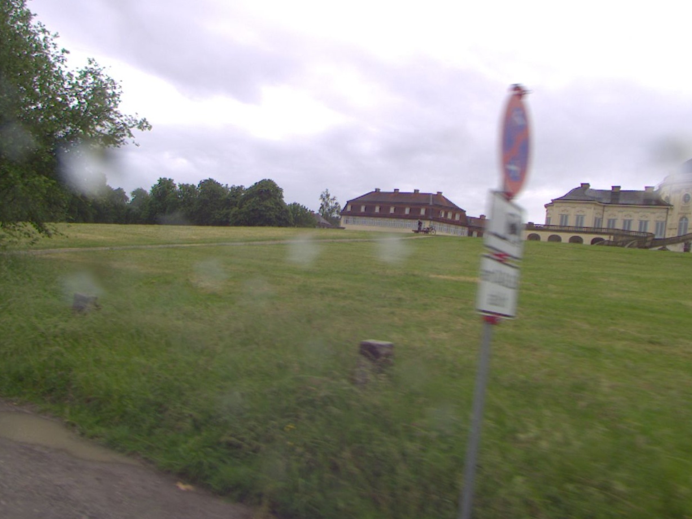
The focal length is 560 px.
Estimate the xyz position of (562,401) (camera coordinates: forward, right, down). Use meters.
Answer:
(5.19, 2.02, 1.28)

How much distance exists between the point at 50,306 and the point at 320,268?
10.00m

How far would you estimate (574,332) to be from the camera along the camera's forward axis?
923cm

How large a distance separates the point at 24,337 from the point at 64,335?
0.67 meters

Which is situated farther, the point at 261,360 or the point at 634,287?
the point at 634,287

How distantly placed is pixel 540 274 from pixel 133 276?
14044 mm

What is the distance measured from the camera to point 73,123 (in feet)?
42.1

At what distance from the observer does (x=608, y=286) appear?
55.8 ft

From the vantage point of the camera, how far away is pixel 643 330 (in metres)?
9.40

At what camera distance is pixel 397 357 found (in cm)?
589

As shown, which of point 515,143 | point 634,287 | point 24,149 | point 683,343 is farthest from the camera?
point 634,287

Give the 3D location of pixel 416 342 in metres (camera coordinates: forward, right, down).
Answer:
(7.09, 0.90, 1.02)

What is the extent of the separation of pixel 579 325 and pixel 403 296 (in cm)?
350

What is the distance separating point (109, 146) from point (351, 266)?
27.5ft

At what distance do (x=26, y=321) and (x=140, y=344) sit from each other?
205 centimetres

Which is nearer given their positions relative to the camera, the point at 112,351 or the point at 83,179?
the point at 112,351

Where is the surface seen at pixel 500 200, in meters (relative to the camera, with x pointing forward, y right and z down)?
(3.26, 0.90, -0.32)

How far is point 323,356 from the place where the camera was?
20.6 feet

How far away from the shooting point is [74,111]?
12.9 m

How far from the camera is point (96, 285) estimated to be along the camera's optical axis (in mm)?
9548

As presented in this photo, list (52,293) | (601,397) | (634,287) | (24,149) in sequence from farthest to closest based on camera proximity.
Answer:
(634,287) > (24,149) > (52,293) > (601,397)

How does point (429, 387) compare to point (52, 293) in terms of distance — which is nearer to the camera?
point (429, 387)

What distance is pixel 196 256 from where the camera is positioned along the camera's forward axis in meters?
19.2
